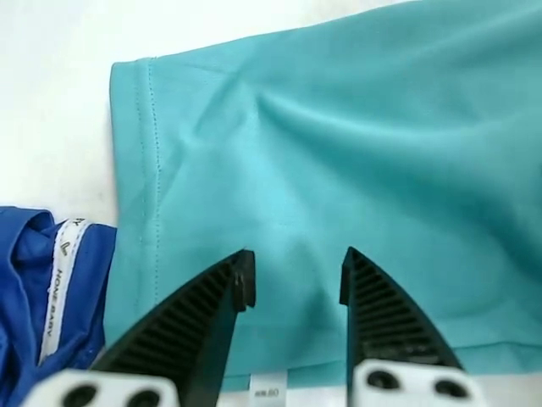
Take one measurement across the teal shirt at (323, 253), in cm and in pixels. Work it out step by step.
Physical size ≈ 15.9 cm
Opposite edges: (323, 24), (323, 385)
Size in the image = 385 − 24 = 361 px
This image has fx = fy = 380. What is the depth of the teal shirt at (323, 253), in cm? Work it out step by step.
Depth = focal length × physical size / size in the image = 380 × 15.9 / 361 = 16.7 cm
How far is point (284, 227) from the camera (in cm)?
15.9
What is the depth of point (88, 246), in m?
0.17
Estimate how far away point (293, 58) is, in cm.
18.2
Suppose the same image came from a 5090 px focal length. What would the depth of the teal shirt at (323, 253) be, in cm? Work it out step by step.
Depth = focal length × physical size / size in the image = 5090 × 15.9 / 361 = 224.2 cm
